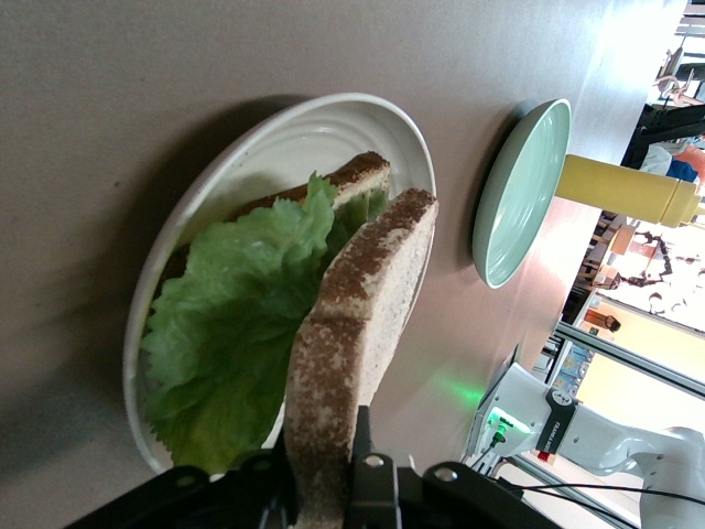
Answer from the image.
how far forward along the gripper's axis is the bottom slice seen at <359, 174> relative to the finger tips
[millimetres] 54
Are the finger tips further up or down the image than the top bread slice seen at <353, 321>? down
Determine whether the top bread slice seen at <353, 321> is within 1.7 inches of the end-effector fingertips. nope
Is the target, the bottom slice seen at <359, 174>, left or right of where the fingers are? right
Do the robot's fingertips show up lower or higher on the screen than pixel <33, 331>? lower
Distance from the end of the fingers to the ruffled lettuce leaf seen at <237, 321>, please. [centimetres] 5.6
